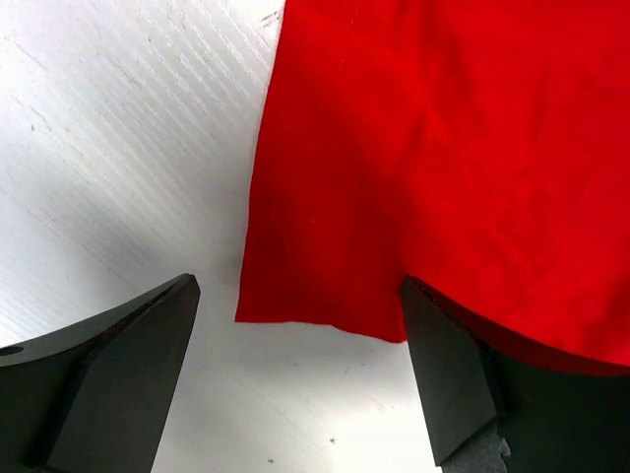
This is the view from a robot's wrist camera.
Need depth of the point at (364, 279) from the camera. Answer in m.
0.156 m.
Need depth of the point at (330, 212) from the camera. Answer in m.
0.144 m.
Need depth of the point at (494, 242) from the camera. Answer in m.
0.150 m.
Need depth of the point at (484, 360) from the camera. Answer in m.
0.080 m.
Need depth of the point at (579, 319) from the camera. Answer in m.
0.166 m.
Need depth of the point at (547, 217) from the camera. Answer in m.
0.147 m.
